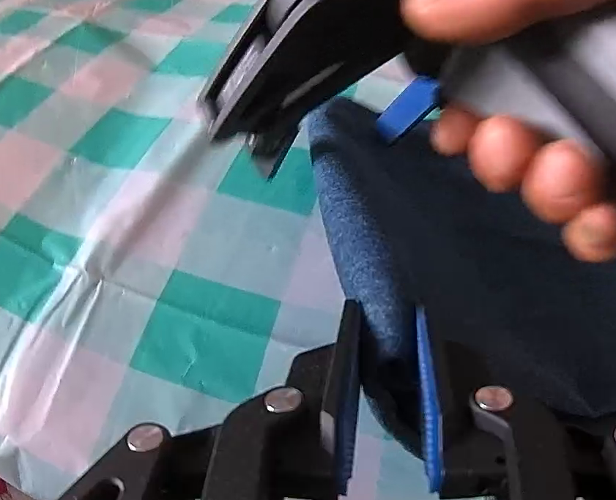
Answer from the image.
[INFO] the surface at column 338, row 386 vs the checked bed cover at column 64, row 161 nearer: The surface at column 338, row 386
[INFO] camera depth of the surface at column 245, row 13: 42.8 centimeters
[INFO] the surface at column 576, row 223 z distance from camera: 9.9 centimeters
